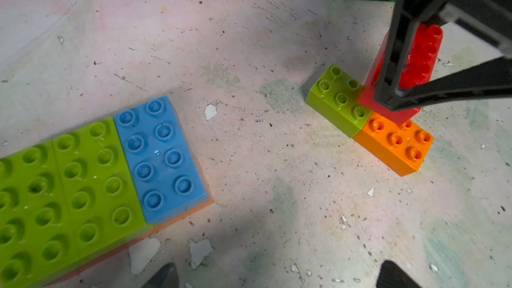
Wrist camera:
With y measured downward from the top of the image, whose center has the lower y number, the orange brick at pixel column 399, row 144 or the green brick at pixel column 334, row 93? the green brick
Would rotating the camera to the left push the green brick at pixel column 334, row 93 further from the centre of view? yes
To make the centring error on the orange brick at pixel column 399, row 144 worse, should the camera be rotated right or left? left
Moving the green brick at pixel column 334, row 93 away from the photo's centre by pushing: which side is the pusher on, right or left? left
